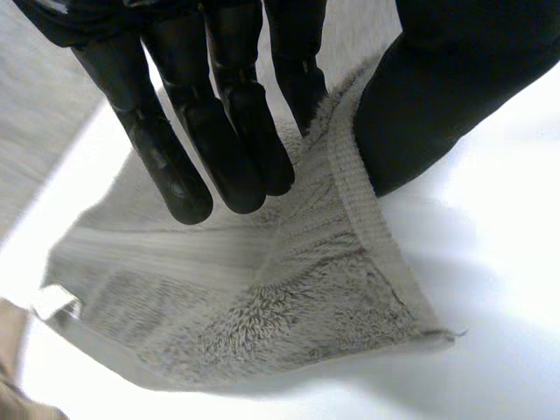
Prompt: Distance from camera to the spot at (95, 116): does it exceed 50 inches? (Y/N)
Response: N

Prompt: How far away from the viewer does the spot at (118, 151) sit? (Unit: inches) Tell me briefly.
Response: Depth: 18.2 inches.

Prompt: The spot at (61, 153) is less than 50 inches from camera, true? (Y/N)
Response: Y

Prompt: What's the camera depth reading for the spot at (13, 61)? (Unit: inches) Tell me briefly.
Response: Maybe 23.2 inches.

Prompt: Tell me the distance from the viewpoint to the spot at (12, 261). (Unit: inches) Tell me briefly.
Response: The spot at (12, 261) sits about 19.2 inches away.

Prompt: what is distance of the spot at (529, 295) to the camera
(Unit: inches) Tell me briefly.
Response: Around 5.3 inches.

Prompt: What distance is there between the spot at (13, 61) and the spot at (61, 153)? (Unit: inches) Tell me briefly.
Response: Estimated: 6.5 inches.

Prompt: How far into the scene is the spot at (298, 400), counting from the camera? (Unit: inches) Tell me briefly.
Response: The depth is 6.2 inches.

